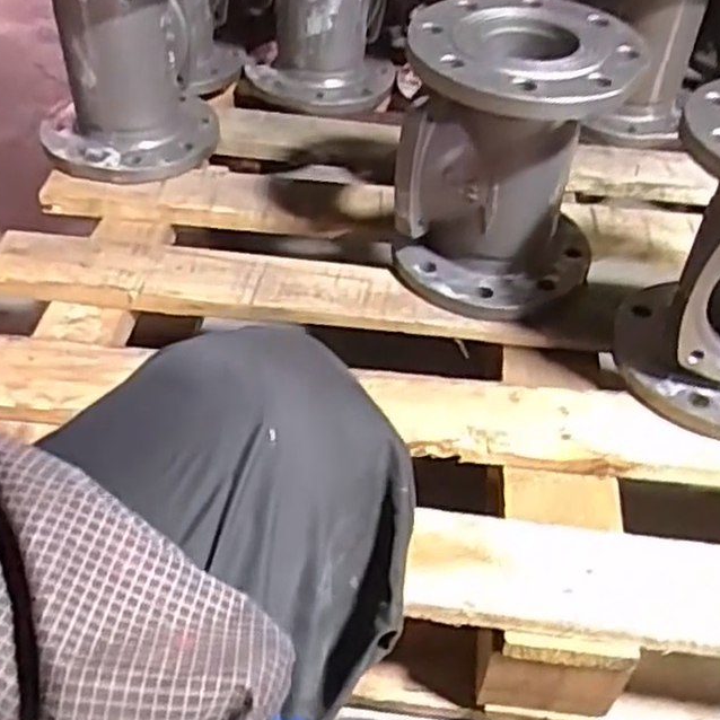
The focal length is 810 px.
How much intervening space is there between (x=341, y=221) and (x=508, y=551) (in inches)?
16.22

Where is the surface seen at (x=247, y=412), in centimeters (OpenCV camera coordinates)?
(-3.9, 1.8, 28.0)

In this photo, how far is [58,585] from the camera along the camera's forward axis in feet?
0.69

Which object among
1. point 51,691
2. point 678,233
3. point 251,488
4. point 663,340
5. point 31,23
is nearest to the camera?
point 51,691

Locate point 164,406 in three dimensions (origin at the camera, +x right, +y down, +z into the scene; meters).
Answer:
(-0.069, 0.017, 0.287)

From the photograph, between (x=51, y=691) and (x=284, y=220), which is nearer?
(x=51, y=691)

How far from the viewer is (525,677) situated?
576 millimetres

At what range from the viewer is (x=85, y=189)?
0.86 m

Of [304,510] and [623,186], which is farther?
[623,186]

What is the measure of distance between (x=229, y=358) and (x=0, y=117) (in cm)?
114.4

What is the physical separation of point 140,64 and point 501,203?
423 millimetres

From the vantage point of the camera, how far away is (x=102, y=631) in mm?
211

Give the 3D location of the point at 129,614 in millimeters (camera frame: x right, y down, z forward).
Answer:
(-62, 69, 218)

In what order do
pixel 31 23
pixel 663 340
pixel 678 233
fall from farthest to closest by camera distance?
pixel 31 23 → pixel 678 233 → pixel 663 340

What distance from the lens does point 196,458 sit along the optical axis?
275mm

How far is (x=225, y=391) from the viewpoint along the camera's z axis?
11.24 inches

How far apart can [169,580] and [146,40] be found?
0.73m

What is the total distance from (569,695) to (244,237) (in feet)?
1.77

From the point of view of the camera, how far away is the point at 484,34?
0.66 metres

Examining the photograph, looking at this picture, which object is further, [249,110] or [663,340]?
[249,110]

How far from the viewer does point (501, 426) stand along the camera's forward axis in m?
0.65

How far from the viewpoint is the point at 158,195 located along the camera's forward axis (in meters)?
0.86

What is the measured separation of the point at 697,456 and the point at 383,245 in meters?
0.38
